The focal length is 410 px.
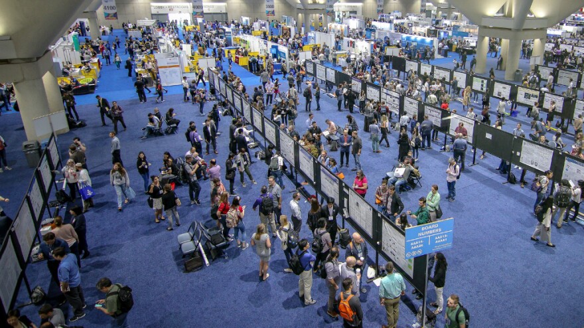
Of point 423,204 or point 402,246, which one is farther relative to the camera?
point 423,204

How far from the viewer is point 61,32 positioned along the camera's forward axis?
19406mm

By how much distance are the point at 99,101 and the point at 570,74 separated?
2804 centimetres

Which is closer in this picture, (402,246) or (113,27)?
(402,246)

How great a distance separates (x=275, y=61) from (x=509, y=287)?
33667 millimetres

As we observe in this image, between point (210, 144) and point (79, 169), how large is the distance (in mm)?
6530

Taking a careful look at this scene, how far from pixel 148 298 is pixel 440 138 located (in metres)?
14.9

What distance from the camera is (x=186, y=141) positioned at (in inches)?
760

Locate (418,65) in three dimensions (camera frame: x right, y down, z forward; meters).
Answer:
(8.66, -6.75, 28.09)

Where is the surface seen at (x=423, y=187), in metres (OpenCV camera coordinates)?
(4.54, 0.82, 14.21)

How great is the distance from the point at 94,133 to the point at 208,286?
600 inches

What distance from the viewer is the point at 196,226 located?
1057 cm

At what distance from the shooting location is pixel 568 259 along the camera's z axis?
9.98 metres

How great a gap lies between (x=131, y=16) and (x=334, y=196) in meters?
72.5

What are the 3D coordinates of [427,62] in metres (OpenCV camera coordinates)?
(13.65, -10.18, 41.25)

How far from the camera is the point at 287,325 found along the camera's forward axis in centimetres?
829

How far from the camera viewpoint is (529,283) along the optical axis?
363 inches

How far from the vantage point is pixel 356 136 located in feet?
49.8

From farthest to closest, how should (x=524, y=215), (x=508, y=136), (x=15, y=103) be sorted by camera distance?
1. (x=15, y=103)
2. (x=508, y=136)
3. (x=524, y=215)

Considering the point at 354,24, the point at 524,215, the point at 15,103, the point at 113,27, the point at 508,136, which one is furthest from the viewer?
the point at 113,27

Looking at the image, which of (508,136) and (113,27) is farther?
(113,27)

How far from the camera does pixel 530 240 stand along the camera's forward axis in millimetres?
10852

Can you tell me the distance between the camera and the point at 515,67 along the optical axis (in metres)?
31.6
